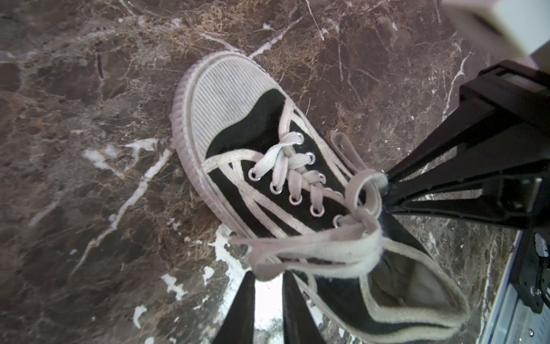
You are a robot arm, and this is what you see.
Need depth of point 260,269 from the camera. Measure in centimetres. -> 9.2 cm
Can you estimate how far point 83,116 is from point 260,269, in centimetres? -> 14.9 cm
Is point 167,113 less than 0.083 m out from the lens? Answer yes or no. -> No
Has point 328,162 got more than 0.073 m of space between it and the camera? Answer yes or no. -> Yes
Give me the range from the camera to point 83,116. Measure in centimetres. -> 13.0 cm
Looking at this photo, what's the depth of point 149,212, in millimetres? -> 137 mm
